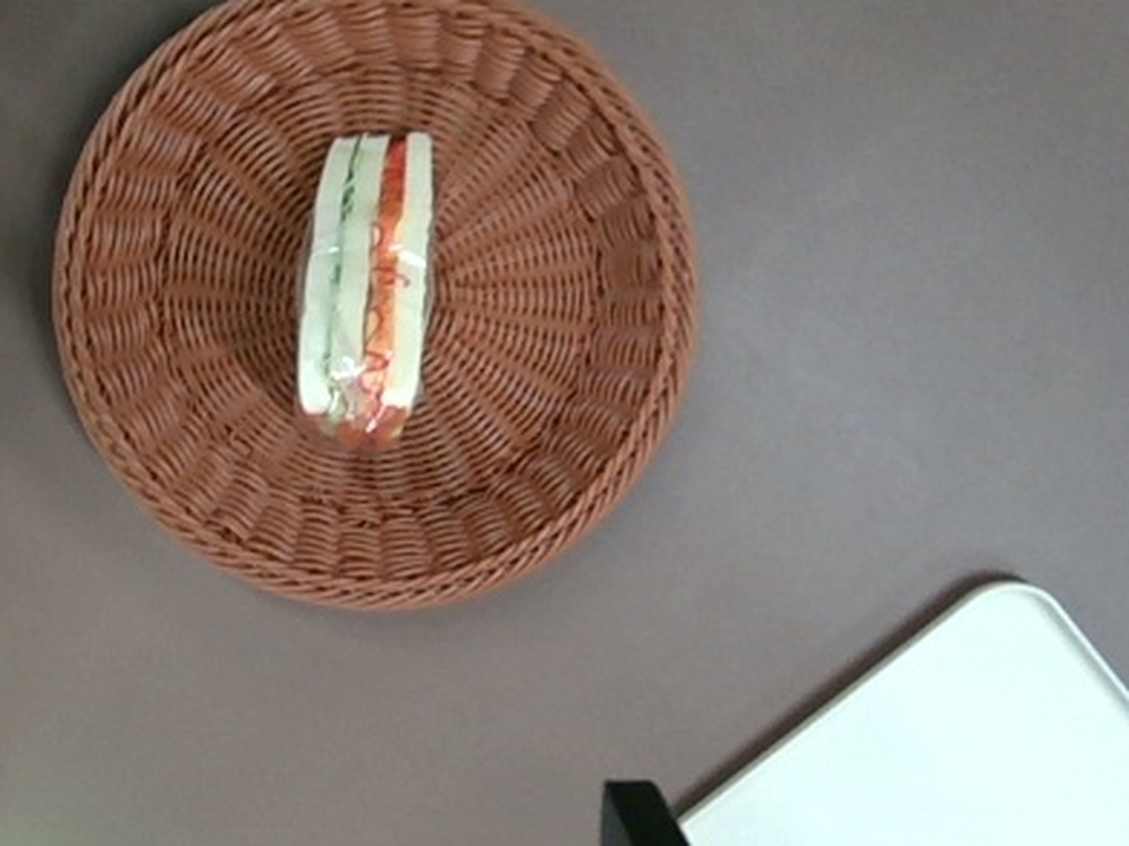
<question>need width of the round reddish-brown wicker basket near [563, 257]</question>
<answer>For the round reddish-brown wicker basket near [563, 257], the width is 29.2 centimetres.</answer>
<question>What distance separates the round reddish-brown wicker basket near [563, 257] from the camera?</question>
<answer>The camera is separated from the round reddish-brown wicker basket near [563, 257] by 55.0 centimetres.</answer>
